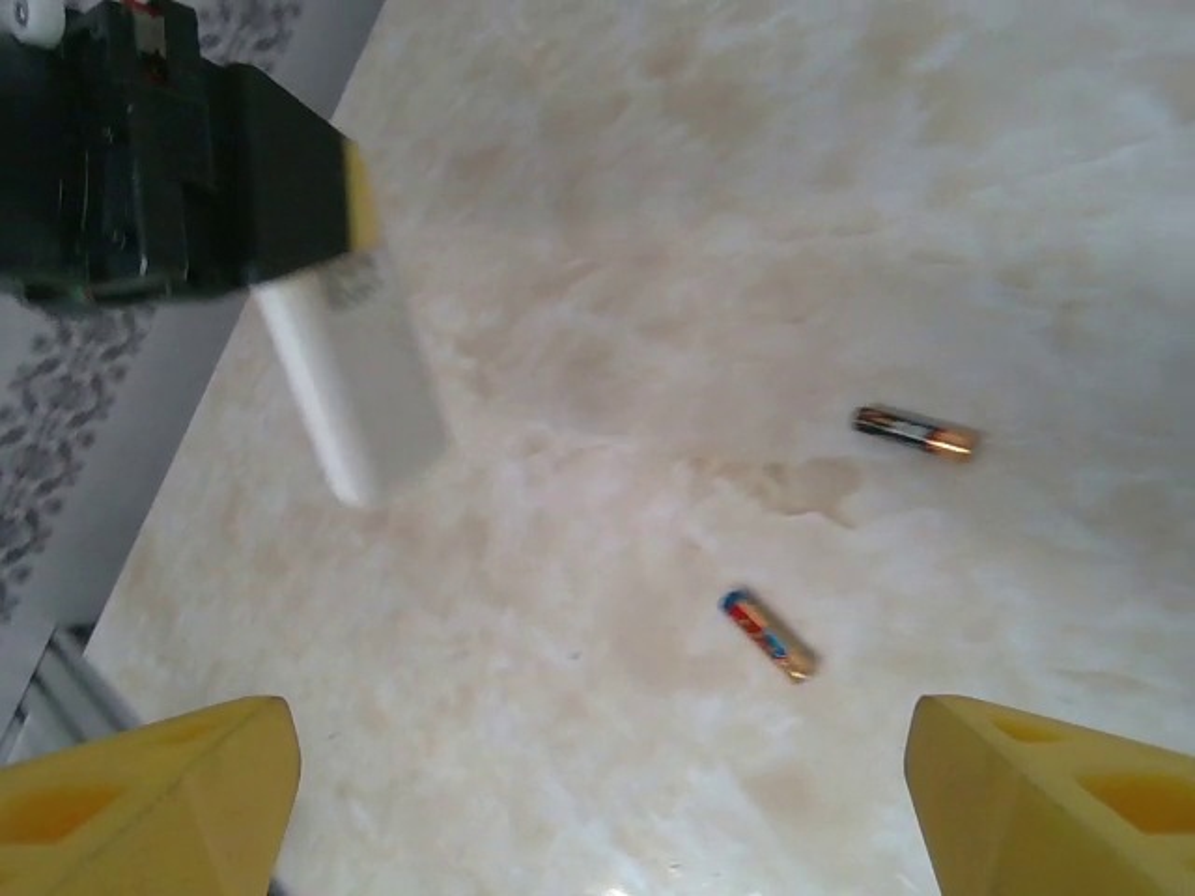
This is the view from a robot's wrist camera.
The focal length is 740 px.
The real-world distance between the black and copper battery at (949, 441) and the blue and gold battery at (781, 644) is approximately 9.6 cm.
